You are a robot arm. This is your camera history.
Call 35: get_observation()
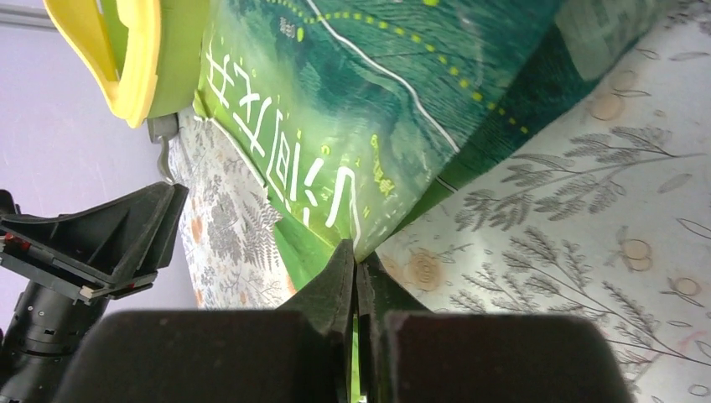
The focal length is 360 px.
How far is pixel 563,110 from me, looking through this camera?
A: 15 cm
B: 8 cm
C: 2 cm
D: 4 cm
A: 15 cm
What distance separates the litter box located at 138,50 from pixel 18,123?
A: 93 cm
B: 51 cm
B: 51 cm
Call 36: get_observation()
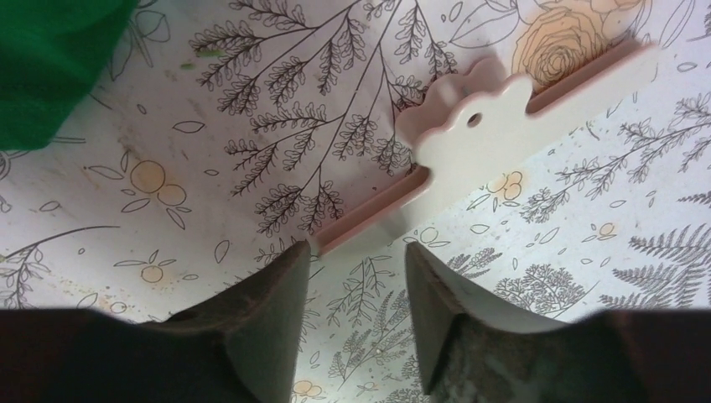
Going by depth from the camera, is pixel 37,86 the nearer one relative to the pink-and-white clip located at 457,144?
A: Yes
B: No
A: Yes
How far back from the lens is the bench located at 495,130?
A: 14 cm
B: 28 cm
A: 14 cm
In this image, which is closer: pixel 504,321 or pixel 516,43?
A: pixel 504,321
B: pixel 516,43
A: pixel 504,321
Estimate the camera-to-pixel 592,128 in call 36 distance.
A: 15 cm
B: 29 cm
A: 15 cm
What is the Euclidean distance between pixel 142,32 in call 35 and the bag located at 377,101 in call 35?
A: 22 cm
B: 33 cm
B: 33 cm
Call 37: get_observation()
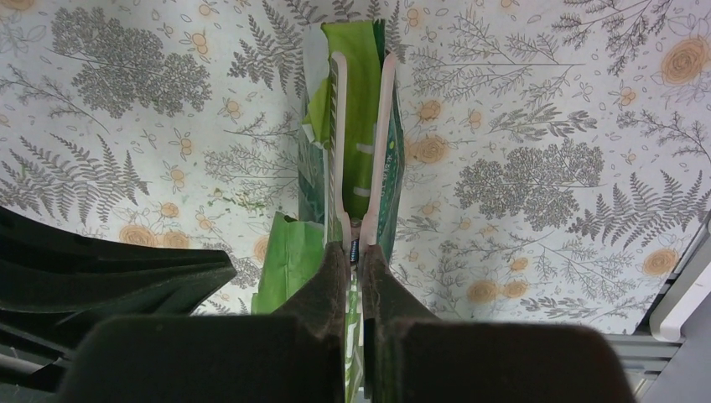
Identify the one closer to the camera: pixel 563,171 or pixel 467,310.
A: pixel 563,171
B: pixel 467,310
A: pixel 563,171
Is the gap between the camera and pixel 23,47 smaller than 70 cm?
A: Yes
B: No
A: Yes
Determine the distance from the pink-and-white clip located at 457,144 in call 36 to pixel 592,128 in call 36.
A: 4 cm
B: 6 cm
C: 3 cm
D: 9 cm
B: 6 cm
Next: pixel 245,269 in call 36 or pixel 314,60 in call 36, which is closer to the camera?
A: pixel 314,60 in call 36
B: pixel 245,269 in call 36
A: pixel 314,60 in call 36
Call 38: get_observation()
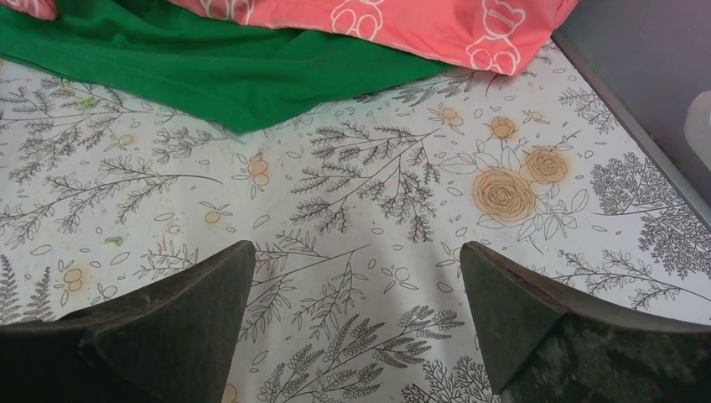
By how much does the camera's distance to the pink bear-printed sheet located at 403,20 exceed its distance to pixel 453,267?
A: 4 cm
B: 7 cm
B: 7 cm
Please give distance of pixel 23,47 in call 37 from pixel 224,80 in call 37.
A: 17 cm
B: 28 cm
A: 17 cm
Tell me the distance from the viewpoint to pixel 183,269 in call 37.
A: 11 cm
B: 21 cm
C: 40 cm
B: 21 cm
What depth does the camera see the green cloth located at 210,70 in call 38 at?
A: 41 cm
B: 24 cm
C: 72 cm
B: 24 cm
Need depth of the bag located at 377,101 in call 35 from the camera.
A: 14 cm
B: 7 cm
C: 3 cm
A: 14 cm
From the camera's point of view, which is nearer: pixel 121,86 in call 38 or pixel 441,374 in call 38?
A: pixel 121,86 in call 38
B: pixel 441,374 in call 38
B: pixel 441,374 in call 38
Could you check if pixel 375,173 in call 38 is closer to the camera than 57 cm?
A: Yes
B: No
A: Yes
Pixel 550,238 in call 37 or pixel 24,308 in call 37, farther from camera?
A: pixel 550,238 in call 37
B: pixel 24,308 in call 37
A: pixel 550,238 in call 37
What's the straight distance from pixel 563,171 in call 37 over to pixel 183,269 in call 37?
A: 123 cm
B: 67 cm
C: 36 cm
C: 36 cm
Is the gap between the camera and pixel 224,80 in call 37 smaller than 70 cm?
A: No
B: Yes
B: Yes
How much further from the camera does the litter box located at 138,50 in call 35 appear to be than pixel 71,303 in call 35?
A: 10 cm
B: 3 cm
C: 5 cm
A: 10 cm
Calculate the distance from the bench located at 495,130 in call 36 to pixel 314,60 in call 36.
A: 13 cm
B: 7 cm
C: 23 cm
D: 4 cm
B: 7 cm
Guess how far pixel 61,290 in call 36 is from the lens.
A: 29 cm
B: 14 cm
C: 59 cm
B: 14 cm
